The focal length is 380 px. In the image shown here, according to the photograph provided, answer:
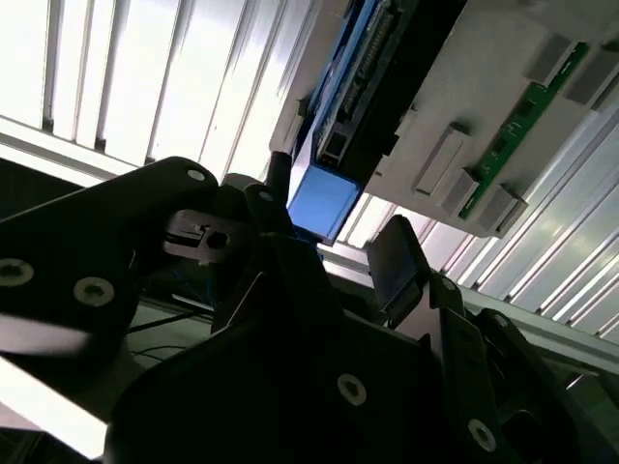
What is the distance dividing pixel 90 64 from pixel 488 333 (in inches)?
11.85

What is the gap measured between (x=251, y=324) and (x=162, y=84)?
0.832 ft

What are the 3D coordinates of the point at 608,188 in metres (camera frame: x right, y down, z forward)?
(0.249, -0.034, 0.313)

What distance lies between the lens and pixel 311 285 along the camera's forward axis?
0.084 m

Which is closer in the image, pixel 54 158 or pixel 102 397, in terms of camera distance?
pixel 102 397

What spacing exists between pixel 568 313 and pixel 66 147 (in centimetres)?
48.8

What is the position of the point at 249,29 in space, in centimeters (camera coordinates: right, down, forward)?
(-4.0, -13.6, 25.8)

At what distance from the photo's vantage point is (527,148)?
0.290 metres

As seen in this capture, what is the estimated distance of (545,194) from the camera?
0.316 meters

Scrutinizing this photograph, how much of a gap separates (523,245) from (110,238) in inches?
13.98

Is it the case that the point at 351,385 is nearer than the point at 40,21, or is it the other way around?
the point at 351,385

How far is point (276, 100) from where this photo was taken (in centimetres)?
28.2

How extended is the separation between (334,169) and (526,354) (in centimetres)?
8.6

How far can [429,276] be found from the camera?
0.118m

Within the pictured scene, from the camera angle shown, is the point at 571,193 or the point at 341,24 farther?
the point at 571,193

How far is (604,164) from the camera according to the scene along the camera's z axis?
303mm

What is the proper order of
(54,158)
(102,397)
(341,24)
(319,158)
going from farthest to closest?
(54,158)
(341,24)
(319,158)
(102,397)

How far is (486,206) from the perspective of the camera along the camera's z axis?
1.029 feet

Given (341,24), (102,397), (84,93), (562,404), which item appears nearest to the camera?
(102,397)

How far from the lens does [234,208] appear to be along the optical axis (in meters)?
0.108

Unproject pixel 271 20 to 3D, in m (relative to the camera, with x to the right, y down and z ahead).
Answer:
(-0.025, -0.140, 0.255)

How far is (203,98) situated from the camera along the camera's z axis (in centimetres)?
28.2

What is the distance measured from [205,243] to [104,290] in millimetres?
36
